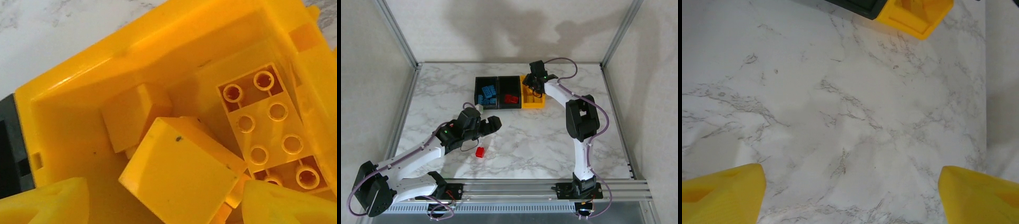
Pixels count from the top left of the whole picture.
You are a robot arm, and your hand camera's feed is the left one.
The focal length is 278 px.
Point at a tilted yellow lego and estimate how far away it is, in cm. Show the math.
Location: (182, 186)
Edges: (143, 140), (228, 214)
Span in pixels = √((228 - 143)² + (214 - 140)²) = 113 px
Actual span ≈ 5.1 cm
Depth = focal length × actual span / span in pixels = 278 × 5.1 / 113 = 12.5 cm
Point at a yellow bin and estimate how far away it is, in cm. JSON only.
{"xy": [66, 120], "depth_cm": 13.3}
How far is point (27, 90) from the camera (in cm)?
12.3
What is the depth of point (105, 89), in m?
0.137
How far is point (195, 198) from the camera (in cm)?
11.4
